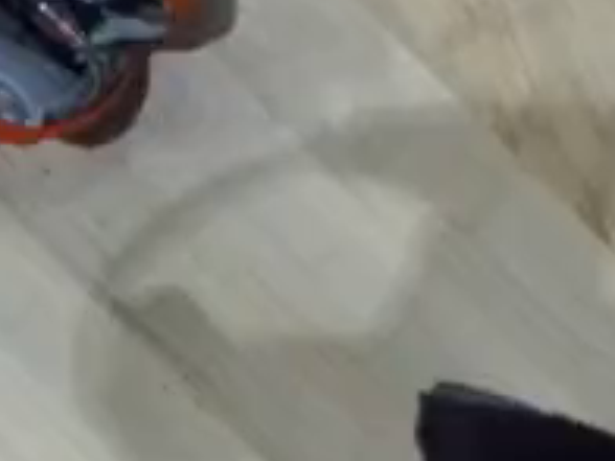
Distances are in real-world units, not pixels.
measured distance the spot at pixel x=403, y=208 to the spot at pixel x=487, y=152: 33mm
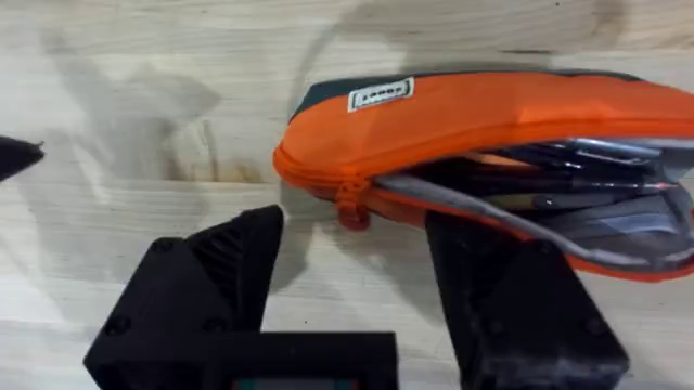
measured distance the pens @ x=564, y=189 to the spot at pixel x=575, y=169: 12mm
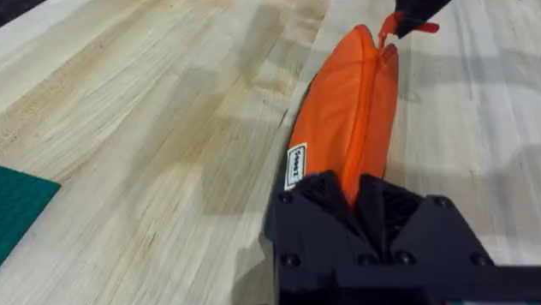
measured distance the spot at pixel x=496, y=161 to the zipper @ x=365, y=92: 248mm
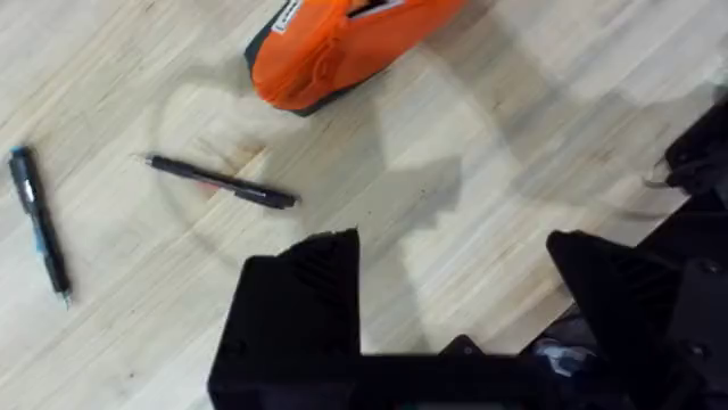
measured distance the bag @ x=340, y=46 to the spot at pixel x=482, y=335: 343mm
